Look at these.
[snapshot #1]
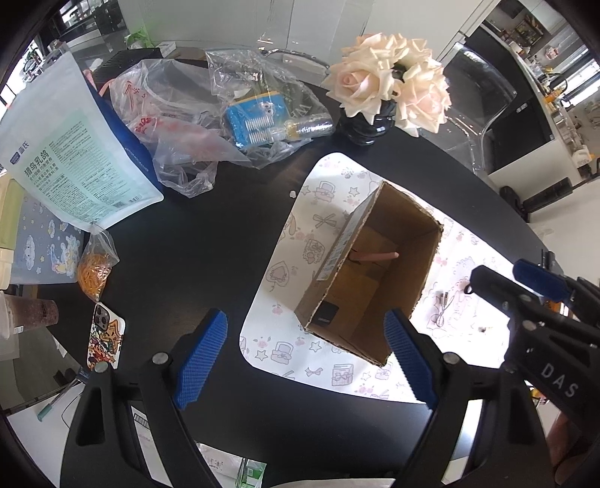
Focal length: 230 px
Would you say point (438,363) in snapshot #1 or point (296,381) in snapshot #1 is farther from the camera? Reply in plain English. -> The more distant is point (296,381) in snapshot #1.
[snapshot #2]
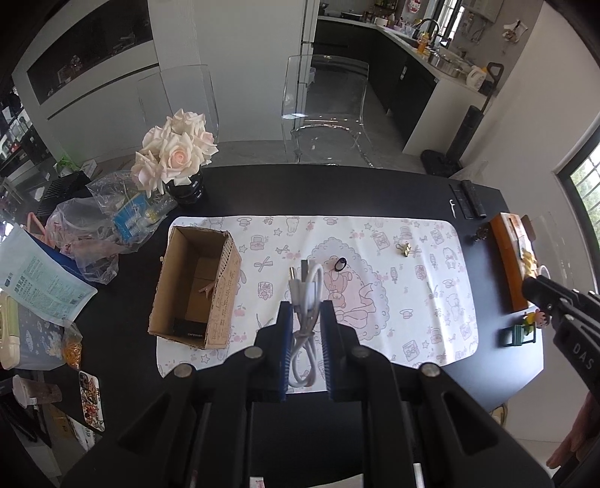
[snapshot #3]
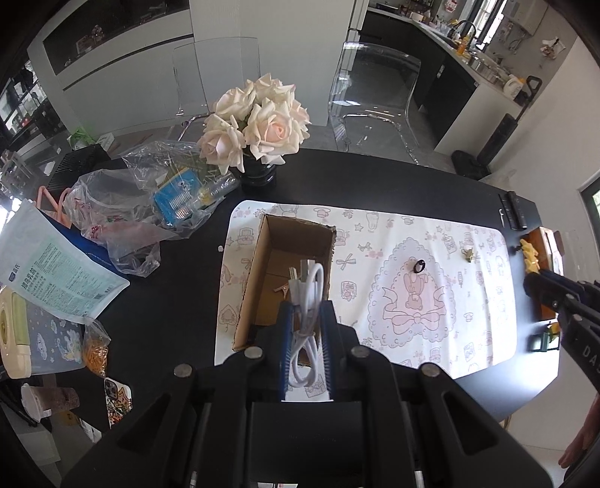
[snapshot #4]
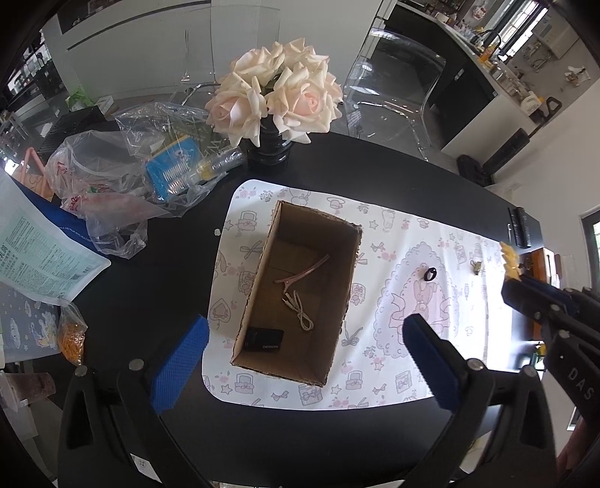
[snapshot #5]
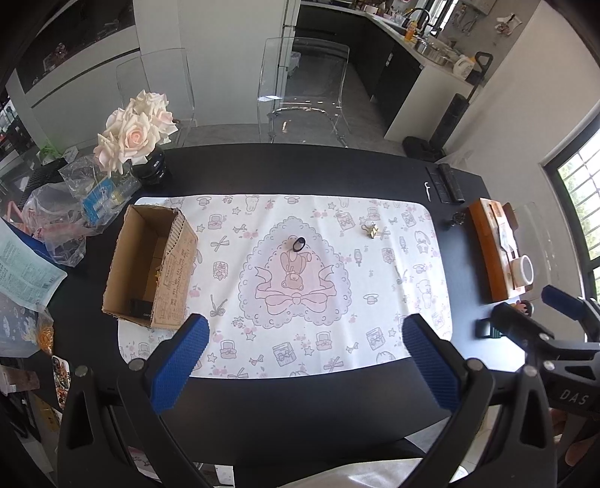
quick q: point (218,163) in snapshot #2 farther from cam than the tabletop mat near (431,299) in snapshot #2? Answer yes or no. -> Yes.
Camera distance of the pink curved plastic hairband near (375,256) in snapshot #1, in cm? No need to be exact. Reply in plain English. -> The pink curved plastic hairband near (375,256) in snapshot #1 sits about 35cm away.
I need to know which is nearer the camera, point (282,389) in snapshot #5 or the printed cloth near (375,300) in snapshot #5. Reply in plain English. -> Should be point (282,389) in snapshot #5.
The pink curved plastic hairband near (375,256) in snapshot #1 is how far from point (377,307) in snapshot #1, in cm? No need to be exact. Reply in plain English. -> Around 8cm.
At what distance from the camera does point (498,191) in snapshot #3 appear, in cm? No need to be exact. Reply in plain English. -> It's 60cm away.
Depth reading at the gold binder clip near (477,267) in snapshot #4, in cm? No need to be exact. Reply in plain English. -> Close to 46cm.
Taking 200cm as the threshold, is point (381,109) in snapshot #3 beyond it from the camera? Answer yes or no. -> No.
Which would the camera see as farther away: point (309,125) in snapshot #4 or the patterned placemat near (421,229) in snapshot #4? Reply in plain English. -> It's the patterned placemat near (421,229) in snapshot #4.
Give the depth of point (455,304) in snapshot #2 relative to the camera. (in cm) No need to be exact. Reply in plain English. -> Somewhere near 49cm.
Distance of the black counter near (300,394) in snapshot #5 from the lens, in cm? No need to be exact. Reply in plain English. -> Its depth is about 38cm.
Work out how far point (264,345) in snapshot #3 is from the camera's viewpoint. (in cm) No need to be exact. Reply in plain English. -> 9cm or so.
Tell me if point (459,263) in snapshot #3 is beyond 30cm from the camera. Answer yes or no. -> Yes.
